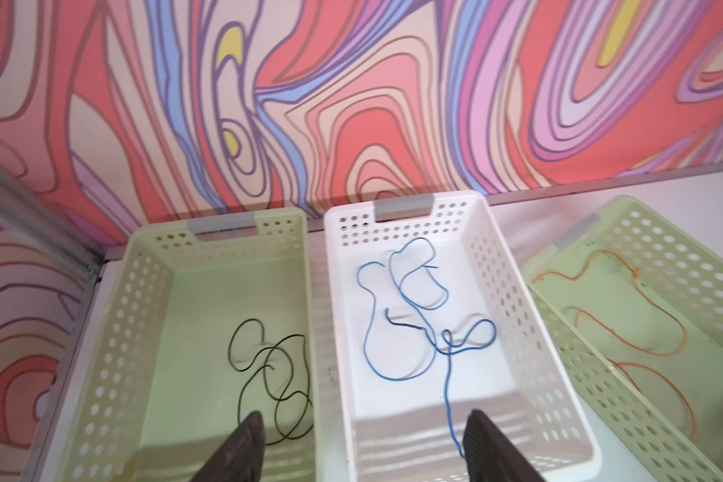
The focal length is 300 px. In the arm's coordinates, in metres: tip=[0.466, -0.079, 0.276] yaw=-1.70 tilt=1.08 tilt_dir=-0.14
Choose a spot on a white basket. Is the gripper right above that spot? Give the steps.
White basket: at (512, 299)
Where the gripper would land: (361, 467)
Gap right in the image ≈ 0.173 m
Gap up in the image ≈ 0.145 m
Image right, in the arm's axes = (cos(yaw), sin(yaw)) = (cos(-1.70), sin(-1.70)) = (-0.129, -0.992)
Image up, in the arm's axes = (-sin(yaw), cos(yaw)) = (0.992, -0.129)
Move = gap right × image right + gap up × image up = 0.173 × (-0.129, -0.992) + 0.145 × (0.992, -0.129) = (0.122, -0.190) m
Target = tip + move = (0.466, -0.079) + (0.122, -0.190) = (0.588, -0.269) m
Length of the move = √(0.122² + (-0.190)²) = 0.226 m
Lined up (within 0.02 m)? 0.226 ≥ 0.02, so no
